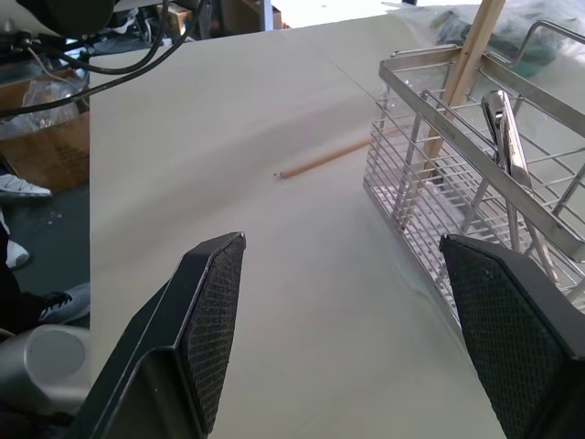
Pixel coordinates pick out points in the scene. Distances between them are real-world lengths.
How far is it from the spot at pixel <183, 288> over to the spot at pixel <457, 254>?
6.7 centimeters
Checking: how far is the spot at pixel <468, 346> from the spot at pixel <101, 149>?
45.9 centimeters
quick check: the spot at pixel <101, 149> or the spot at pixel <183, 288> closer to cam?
The spot at pixel <183, 288>
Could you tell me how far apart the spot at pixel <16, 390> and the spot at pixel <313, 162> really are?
38.4 centimeters
